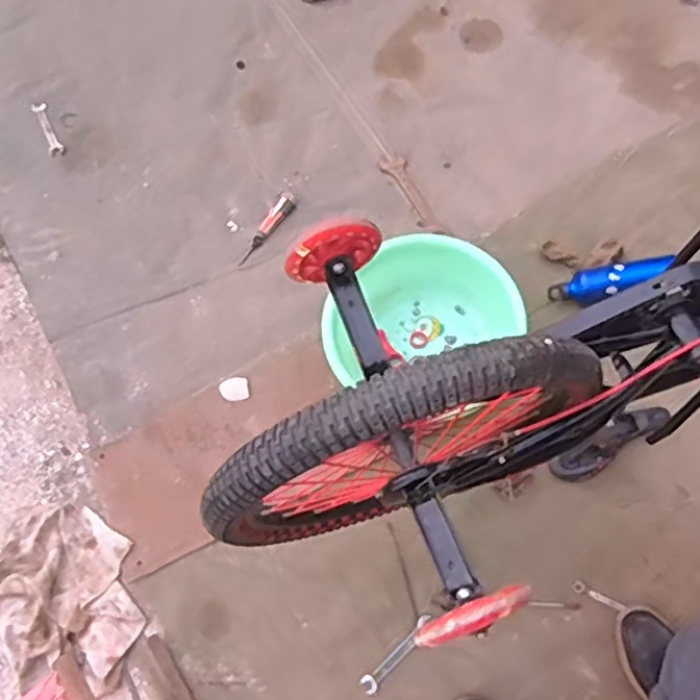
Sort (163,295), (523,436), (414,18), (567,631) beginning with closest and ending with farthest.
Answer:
(523,436)
(567,631)
(163,295)
(414,18)

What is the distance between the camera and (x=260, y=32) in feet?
5.521

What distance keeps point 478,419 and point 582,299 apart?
52.4 centimetres

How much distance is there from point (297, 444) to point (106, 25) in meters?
1.506

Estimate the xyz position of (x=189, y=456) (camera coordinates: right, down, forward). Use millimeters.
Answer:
(-303, 201, 1302)

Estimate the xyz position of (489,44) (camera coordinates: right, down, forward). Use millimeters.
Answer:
(335, -736, 1664)

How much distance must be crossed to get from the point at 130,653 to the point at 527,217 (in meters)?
1.125

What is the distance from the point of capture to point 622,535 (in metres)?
1.202

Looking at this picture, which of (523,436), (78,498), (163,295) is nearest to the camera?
(523,436)

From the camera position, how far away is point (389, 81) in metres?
1.605

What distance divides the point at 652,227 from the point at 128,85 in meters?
1.238

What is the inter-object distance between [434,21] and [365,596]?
1.311 meters

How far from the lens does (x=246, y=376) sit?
1359mm

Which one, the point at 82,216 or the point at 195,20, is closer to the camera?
the point at 82,216

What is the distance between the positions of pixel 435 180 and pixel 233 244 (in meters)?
0.463

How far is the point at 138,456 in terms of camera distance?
1.314m

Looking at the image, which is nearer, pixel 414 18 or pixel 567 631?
pixel 567 631

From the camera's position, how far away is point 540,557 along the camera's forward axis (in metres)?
1.204

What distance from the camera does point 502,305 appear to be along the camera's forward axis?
4.221ft

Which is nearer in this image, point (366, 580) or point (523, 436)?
point (523, 436)

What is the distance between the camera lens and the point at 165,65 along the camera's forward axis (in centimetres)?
167.3

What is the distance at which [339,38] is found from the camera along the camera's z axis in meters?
1.669

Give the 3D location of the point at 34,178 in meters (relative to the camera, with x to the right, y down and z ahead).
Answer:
(-0.714, -0.388, 1.565)
